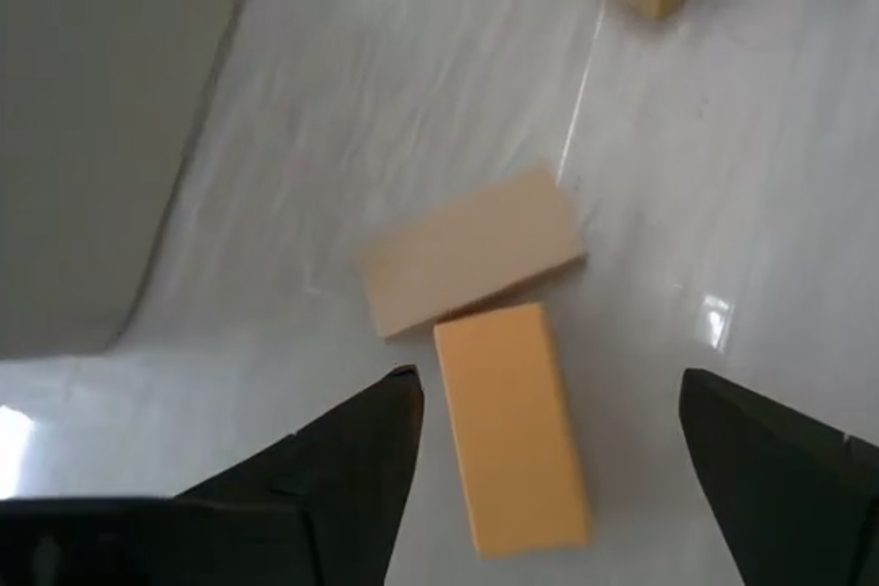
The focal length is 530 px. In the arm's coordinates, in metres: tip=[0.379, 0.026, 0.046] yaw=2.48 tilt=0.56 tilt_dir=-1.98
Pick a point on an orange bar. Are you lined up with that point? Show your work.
Orange bar: pixel (510, 432)
Where the gripper would land: (562, 392)
Error right in the image: about -0.014 m
Error up in the image: about -0.010 m
Image right, in the arm's axes = (cos(yaw), sin(yaw)) = (cos(2.48), sin(2.48)) = (-0.789, 0.614)
Image up, in the arm's axes = (-sin(yaw), cos(yaw)) = (-0.614, -0.789)
Move = error right * image right + error up * image up = -0.014 * (-0.789, 0.614) + (-0.010) * (-0.614, -0.789) = (0.017, -0.001) m
Goal = tip + move = (0.379, 0.026) + (0.017, -0.001) = (0.396, 0.025) m
Length of the move = sqrt(0.017^2 + (-0.001)^2) = 0.017 m
Lined up (within 0.02 m)? 0.017 < 0.02, so yes
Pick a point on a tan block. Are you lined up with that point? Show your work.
Tan block: pixel (471, 254)
Where the gripper would land: (562, 392)
Error right in the image: about -0.024 m
Error up in the image: about 0.037 m
Image right, in the arm's axes = (cos(yaw), sin(yaw)) = (cos(2.48), sin(2.48)) = (-0.789, 0.614)
Image up, in the arm's axes = (-sin(yaw), cos(yaw)) = (-0.614, -0.789)
Move = error right * image right + error up * image up = -0.024 * (-0.789, 0.614) + 0.037 * (-0.614, -0.789) = (-0.004, -0.044) m
Goal = tip + move = (0.379, 0.026) + (-0.004, -0.044) = (0.375, -0.018) m
Length of the move = sqrt((-0.004)^2 + (-0.044)^2) = 0.044 m
Lined up (within 0.02 m)? 0.044 >= 0.02, so no
